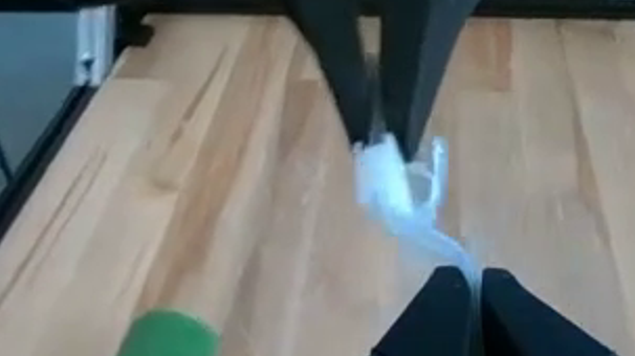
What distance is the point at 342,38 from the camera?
124 millimetres

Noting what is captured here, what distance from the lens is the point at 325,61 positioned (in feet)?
0.404

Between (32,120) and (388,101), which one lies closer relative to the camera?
(388,101)

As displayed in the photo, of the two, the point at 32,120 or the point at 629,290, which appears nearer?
the point at 629,290

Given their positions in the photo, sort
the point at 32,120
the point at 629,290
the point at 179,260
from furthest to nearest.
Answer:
the point at 32,120, the point at 179,260, the point at 629,290

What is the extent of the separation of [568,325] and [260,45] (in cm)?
50.6

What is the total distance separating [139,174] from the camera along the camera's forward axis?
0.460m

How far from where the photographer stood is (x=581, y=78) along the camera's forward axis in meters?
0.491

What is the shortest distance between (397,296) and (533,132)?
165 mm

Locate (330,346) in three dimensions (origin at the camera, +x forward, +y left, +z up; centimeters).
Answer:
(34.8, -0.8, -8.6)

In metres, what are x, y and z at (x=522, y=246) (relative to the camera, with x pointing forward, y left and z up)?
(0.381, -0.120, -0.040)

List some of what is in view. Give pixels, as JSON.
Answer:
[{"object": "small clear plastic wrapper", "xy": [403, 183]}]

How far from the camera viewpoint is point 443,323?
82 mm

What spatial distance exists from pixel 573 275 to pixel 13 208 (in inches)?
13.41

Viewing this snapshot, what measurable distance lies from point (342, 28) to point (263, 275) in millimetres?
277

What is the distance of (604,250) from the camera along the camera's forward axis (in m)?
0.372

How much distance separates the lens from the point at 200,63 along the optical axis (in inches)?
21.65

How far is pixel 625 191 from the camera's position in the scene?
1.321 ft
